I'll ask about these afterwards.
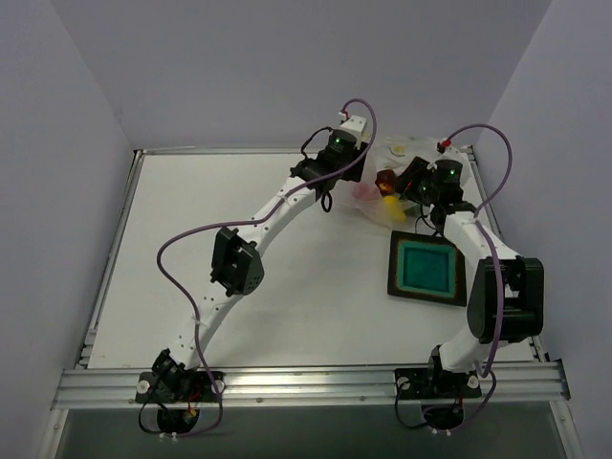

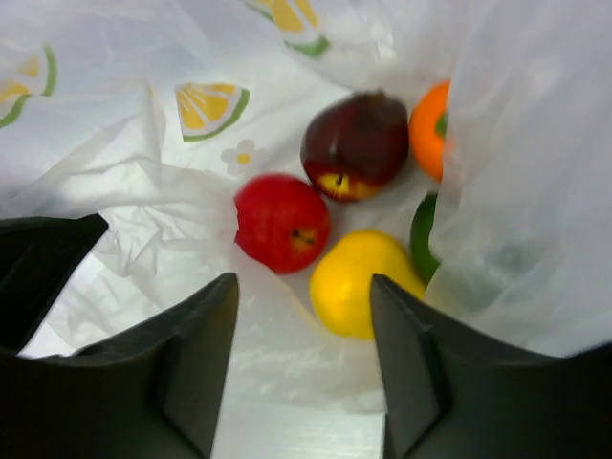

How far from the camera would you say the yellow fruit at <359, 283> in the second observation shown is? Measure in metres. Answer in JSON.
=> {"estimate_m": 0.232}
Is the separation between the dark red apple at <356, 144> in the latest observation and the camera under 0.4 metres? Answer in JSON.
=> {"estimate": true}
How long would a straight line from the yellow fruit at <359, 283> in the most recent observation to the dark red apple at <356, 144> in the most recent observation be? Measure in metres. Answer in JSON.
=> {"estimate_m": 0.096}
